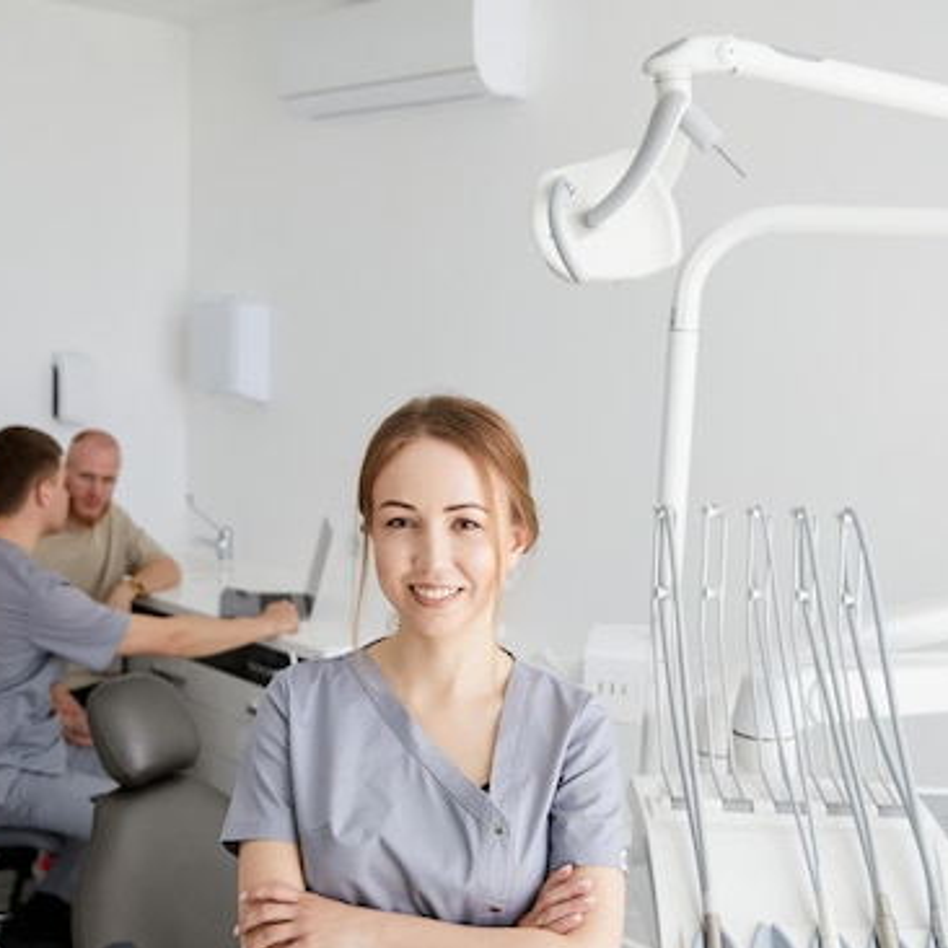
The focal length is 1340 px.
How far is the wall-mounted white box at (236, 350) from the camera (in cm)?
423.0
